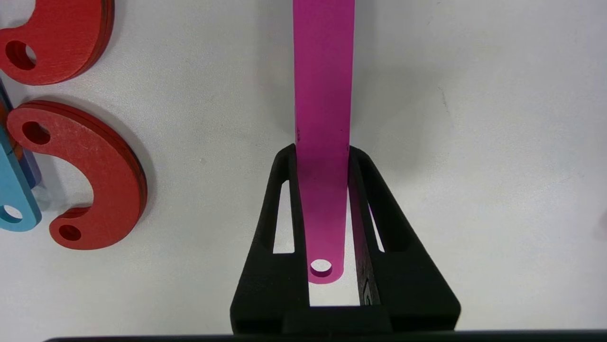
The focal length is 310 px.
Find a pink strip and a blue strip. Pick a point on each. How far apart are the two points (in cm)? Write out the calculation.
Pink strip: at (324, 95), depth ≈ 10.1 cm
Blue strip: at (14, 199), depth ≈ 12.9 cm
Offset across the image ≈ 13.4 cm
Depth offset = 12.9 − 10.1 = 2.8 cm
Distance = √(offset across the image² + depth offset²) = √(13.4² + 2.8²) = 13.7 cm
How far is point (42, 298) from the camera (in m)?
0.173
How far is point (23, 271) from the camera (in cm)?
16.4
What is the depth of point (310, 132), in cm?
10.7
